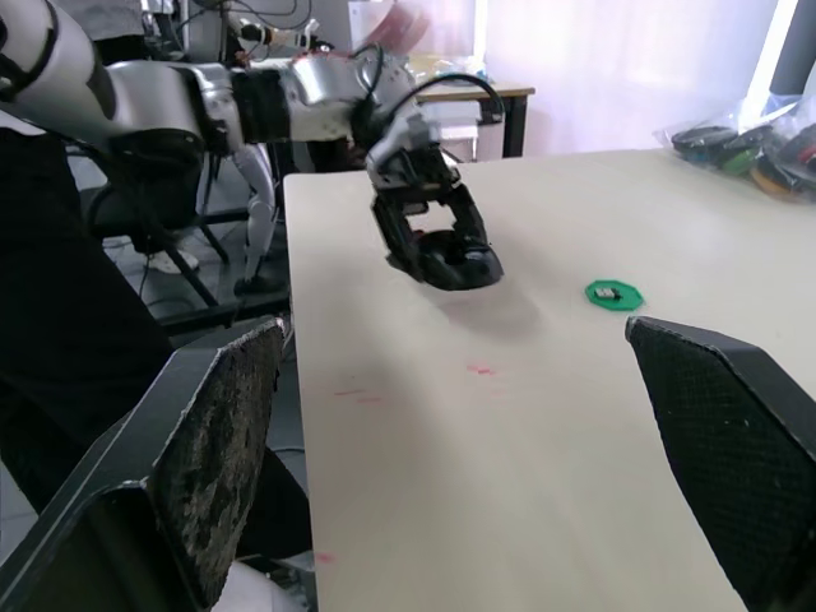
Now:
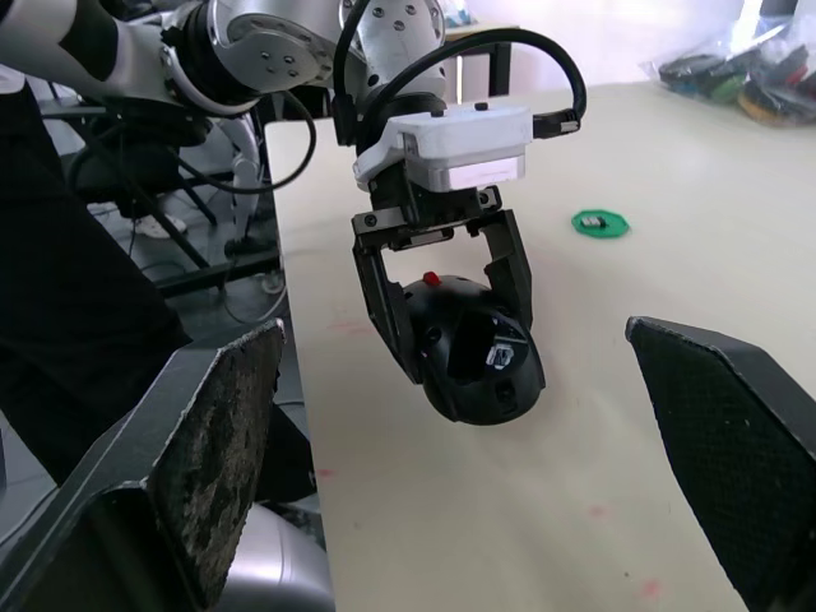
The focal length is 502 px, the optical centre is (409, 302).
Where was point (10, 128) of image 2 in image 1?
[36, 169]
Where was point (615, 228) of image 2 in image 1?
[629, 301]
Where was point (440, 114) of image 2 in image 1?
moved
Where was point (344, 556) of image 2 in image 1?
out of view
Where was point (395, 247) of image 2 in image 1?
moved
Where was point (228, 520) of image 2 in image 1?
on the gripper
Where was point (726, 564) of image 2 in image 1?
on the gripper
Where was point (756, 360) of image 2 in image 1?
on the gripper
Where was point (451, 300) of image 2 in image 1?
moved
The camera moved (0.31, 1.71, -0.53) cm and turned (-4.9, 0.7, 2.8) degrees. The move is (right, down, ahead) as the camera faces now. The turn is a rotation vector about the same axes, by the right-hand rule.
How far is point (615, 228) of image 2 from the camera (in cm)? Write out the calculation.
Match in image 1: (629, 301)
Lens distortion: small
Without the rotation = (629, 301) rotated by (4.9, -0.7, -2.8) degrees = (621, 247)
Shift in y = 247 - 228 = 19 px
Pixels from centre = 247 - 302 = -55 px
Depth = (focal length × move down - pixels from centre × move ahead) / shift = (502 × 1.71 - (-55) × (-0.53)) / 19 = (858.42 - 29.15) / 19 = 829.27 / 19 = 43.6 cm
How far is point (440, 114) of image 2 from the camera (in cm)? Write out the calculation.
Match in image 1: it moved, so can't triangulate
Depth ≈ 19.8 cm
